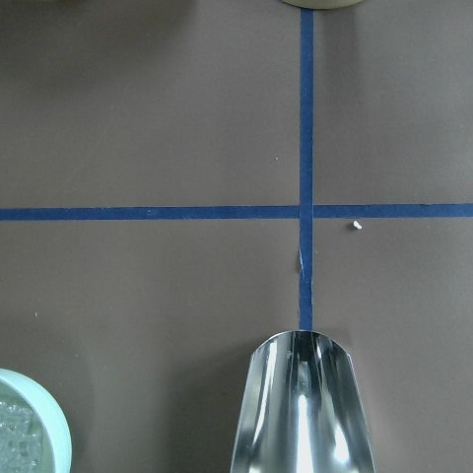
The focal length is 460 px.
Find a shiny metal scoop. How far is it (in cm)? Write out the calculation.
Position in the image: (302, 424)
Edges: (242, 402), (360, 402)
Apparent size = 360 − 242 = 118 px
Real size ≈ 8.3 cm
Distance = focal length × real size ÷ apparent size = 460 × 8.3 ÷ 118 = 32.4 cm
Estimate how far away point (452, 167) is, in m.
0.338
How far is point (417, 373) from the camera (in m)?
0.333
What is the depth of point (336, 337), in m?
0.340
